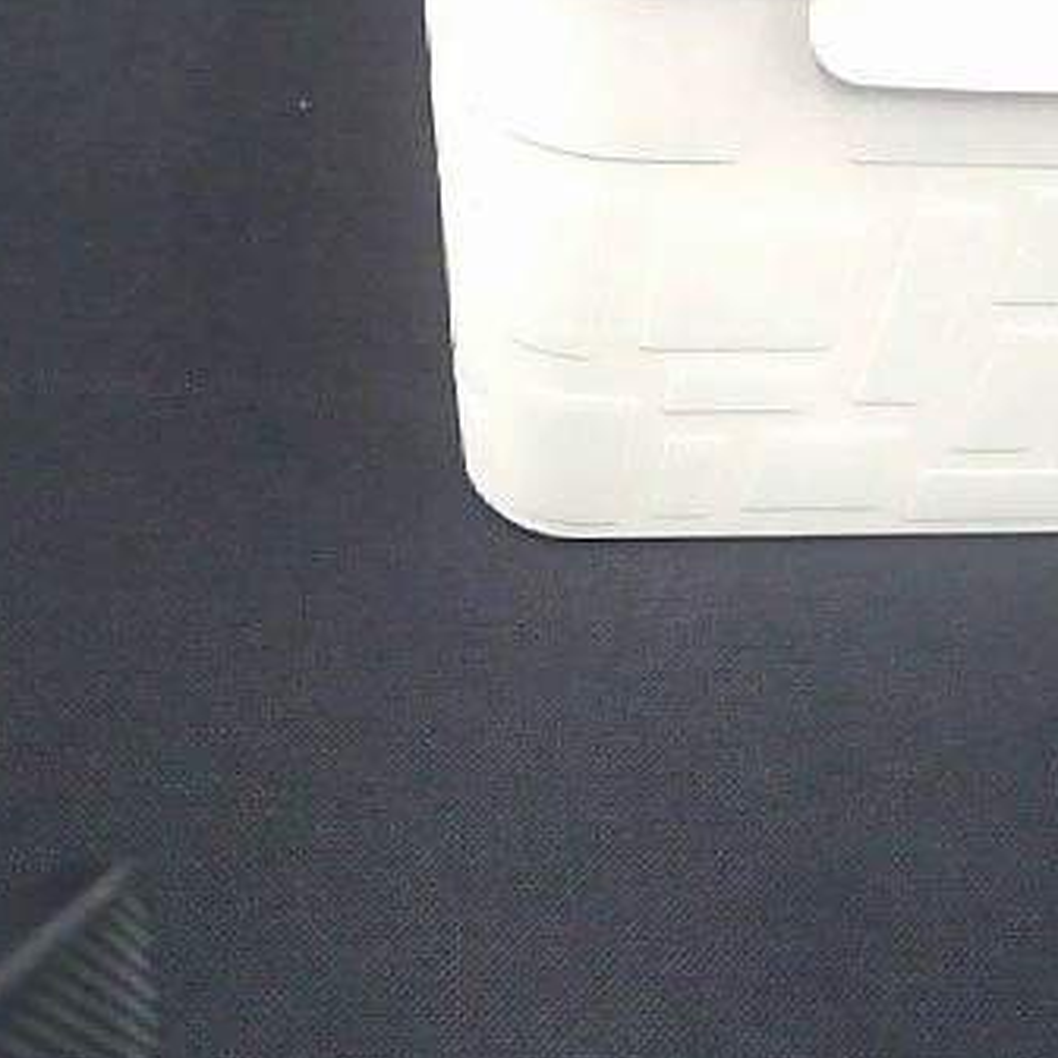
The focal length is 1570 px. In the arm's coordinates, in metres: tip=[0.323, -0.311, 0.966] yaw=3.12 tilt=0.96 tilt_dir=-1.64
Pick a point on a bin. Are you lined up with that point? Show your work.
Bin: pixel (917, 275)
Spot straight below the gripper: below the picture
Gap right in the picture ≈ 0.072 m
Gap up in the picture ≈ 0.216 m
Picture right, in the arm's axes = (cos(yaw), sin(yaw)) = (cos(3.12), sin(3.12)) = (-1.000, 0.022)
Picture up, in the arm's axes = (-sin(yaw), cos(yaw)) = (-0.022, -1.000)
Move = gap right * picture right + gap up * picture up = 0.072 * (-1.000, 0.022) + 0.216 * (-0.022, -1.000) = (-0.077, -0.214) m
Goal = tip + move = (0.323, -0.311) + (-0.077, -0.214) = (0.246, -0.525) m
Distance to move = sqrt((-0.077)^2 + (-0.214)^2) = 0.227 m
Lined up (within 0.02 m)? 0.227 >= 0.02, so no
